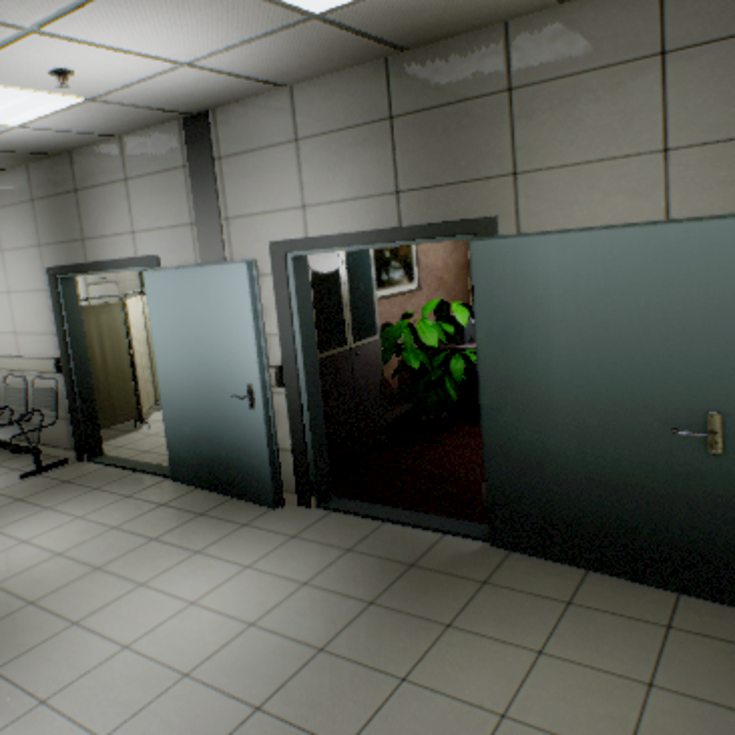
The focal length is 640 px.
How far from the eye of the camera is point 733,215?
3222 millimetres

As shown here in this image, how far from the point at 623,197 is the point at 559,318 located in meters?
0.74

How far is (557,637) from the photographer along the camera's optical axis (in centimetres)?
345

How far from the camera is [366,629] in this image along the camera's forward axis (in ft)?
11.9

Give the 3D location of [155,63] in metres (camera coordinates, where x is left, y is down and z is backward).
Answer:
(1.27, -1.83, -3.70)

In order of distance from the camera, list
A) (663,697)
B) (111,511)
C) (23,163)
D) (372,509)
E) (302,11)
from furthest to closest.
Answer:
1. (23,163)
2. (111,511)
3. (372,509)
4. (302,11)
5. (663,697)

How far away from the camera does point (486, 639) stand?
347cm

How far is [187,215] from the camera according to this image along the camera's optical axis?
544cm

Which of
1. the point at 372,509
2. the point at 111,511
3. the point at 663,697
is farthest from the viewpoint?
the point at 111,511

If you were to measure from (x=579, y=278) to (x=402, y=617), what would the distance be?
84.9 inches

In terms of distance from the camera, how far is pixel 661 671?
3.16 m

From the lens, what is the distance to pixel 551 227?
3.85 m

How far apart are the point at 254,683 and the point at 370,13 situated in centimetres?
348

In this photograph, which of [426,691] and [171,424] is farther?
[171,424]

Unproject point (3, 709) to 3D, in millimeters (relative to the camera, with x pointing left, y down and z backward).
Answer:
(1816, 1694, -3153)

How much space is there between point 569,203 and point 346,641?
9.03 ft

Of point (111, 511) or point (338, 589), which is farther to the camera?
point (111, 511)

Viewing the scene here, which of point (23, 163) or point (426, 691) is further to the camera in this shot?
point (23, 163)

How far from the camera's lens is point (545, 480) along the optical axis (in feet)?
13.3

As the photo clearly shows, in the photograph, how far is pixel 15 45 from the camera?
3142 mm

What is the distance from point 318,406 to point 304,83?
2483 mm

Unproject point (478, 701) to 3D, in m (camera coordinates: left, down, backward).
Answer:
(-0.50, 1.51, -3.03)

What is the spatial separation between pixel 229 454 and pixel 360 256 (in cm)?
222
